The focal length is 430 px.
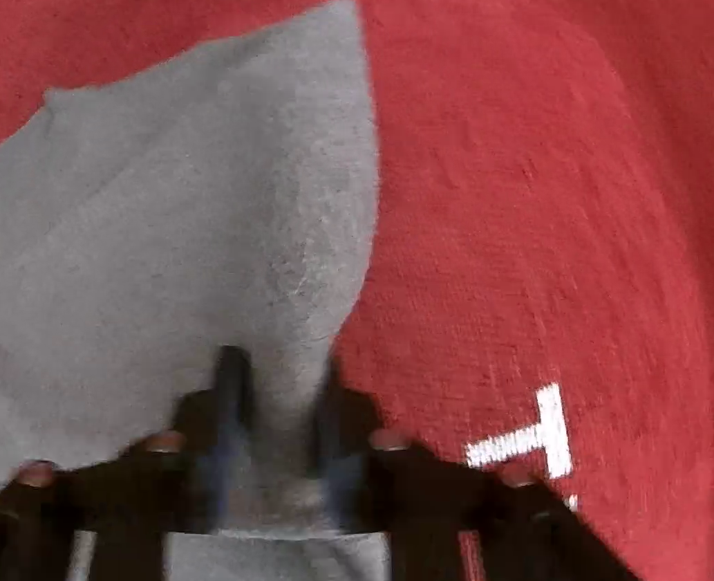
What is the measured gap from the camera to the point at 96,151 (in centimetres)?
17.9

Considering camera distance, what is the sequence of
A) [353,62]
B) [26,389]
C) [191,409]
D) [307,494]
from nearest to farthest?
[191,409], [307,494], [353,62], [26,389]

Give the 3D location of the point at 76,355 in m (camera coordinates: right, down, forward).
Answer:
(-0.129, 0.034, 0.167)

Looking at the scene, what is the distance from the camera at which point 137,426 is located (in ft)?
0.495

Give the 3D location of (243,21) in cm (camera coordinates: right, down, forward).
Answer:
(-5.2, -13.4, 17.6)

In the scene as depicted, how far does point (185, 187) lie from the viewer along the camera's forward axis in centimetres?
16.0

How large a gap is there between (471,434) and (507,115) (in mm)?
127

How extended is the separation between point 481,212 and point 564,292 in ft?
0.150

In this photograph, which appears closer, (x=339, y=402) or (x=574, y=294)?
(x=339, y=402)

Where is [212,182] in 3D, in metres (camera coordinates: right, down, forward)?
(-0.055, -0.042, 0.155)

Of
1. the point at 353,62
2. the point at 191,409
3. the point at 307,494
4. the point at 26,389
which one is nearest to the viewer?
the point at 191,409

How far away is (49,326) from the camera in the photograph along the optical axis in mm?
173

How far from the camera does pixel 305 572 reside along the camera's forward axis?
0.527 ft

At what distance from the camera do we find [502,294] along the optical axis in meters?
0.156

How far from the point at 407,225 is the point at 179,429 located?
0.112 m

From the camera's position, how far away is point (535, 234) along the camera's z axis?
157 mm

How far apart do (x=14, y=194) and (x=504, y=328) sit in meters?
0.277

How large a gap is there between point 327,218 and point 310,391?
0.054 metres

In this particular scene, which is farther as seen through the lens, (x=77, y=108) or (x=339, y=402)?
(x=77, y=108)

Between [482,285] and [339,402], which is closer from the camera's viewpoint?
[339,402]

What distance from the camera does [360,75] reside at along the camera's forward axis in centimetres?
14.2

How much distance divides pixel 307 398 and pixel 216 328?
0.048 meters

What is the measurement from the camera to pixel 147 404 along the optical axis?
15.2 cm
